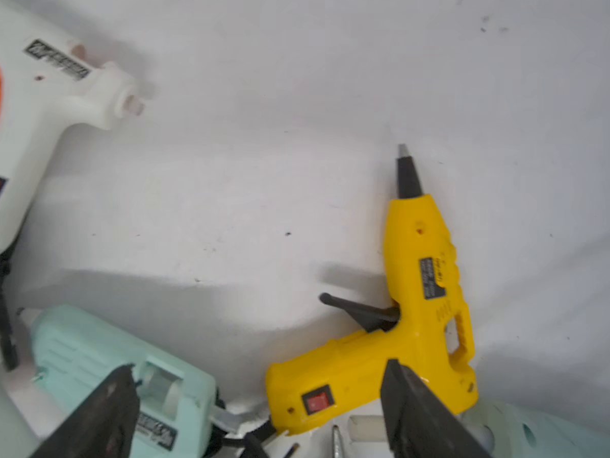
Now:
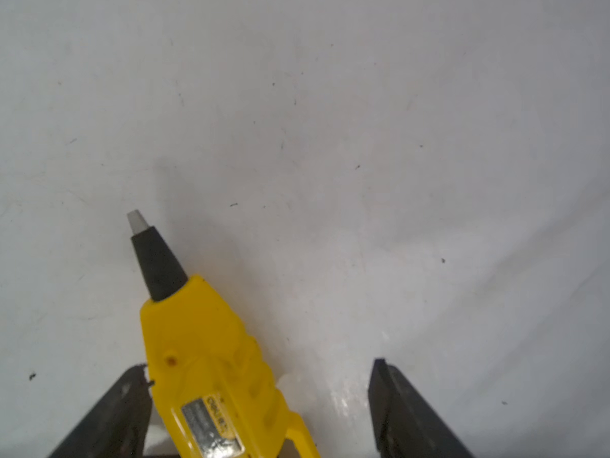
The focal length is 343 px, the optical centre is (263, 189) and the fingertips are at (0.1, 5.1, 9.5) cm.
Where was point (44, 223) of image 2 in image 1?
[328, 139]
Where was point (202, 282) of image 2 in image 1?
[430, 198]
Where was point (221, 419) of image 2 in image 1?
[440, 273]
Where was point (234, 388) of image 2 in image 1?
[448, 260]
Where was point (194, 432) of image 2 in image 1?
[422, 276]
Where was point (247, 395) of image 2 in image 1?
[453, 268]
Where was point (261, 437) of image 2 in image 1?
[455, 296]
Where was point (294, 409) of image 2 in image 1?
[463, 297]
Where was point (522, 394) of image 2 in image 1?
[579, 335]
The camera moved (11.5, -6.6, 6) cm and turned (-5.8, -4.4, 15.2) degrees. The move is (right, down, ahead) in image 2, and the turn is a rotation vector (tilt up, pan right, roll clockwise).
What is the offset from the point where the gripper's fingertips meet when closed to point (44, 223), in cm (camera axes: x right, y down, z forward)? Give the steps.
Same point in image 1: (328, 139)
Lens distortion: small
With the camera's turn undone = (328, 139) rotated by (5.8, 4.4, -15.2) degrees = (336, 83)
Parallax in x = 336 - 44 = 292 px
Pixels from centre = 336 - 263 = 73 px
Depth = (focal length * move right - pixels from centre * move ahead) / parallax = (343 * 11.5 - 73 * 6) / 292 = (3944.5 - 438) / 292 = 3506.5 / 292 = 12.0 cm
Right of the camera = (x - centre x) * depth / focal length = (44 - 263) * 12.0 / 343 = -7.7 cm
Down from the camera = (y - centre y) * depth / focal length = (223 - 189) * 12.0 / 343 = 1.2 cm
From the fingertips = (right, down, depth) - fingertips = (-7.7, 1.2, 12.0) - (0.1, 5.1, 9.5) = (-7.8, -3.9, 2.5) cm
Between the fingers? no
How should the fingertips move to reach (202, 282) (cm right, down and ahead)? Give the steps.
Same point in image 1: (430, 198)
Lens distortion: small
With the camera's turn undone = (430, 198) rotated by (5.8, 4.4, -15.2) degrees = (457, 113)
Parallax in x = 457 - 202 = 255 px
Pixels from centre = 457 - 263 = 194 px
Depth = (focal length * move right - pixels from centre * move ahead) / parallax = (343 * 11.5 - 194 * 6) / 255 = (3944.5 - 1164) / 255 = 2780.5 / 255 = 10.9 cm
Right of the camera ~ -2.0 cm
Down from the camera ~ 2.8 cm
From the fingertips = (right, down, depth) - fingertips = (-2.0, 2.8, 10.9) - (0.1, 5.1, 9.5) = (-2.1, -2.3, 1.4) cm
Between the fingers? no
